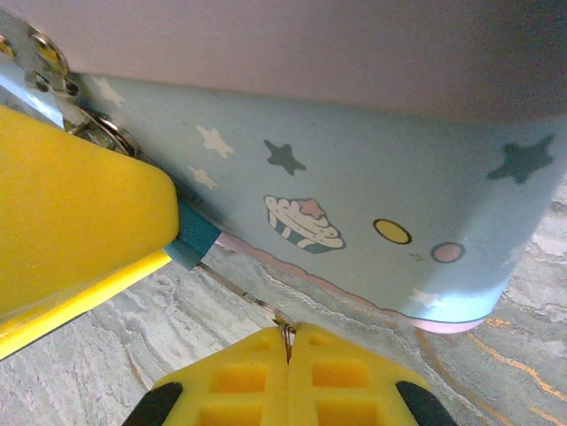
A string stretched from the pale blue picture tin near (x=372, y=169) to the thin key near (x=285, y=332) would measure 5 centimetres.
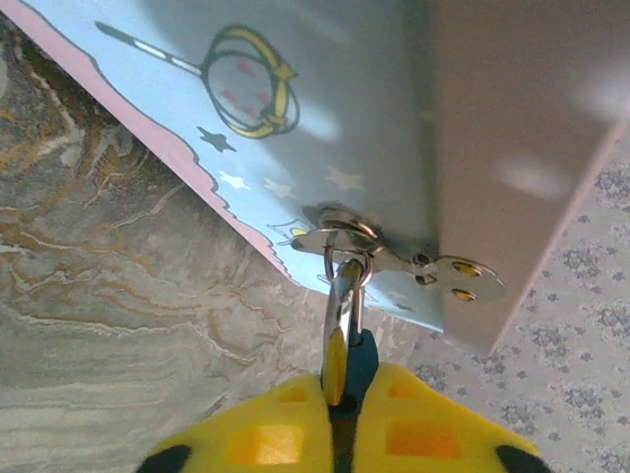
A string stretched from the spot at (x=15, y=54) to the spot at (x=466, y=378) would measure 66 centimetres.
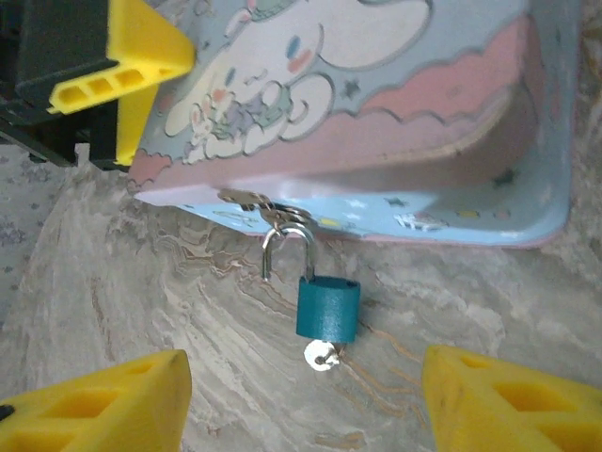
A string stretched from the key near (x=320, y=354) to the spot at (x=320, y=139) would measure 10 centimetres.
